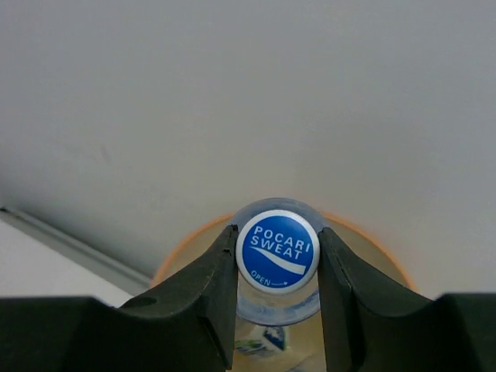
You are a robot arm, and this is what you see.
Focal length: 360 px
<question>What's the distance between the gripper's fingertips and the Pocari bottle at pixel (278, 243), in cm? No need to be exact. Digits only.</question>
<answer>2</answer>
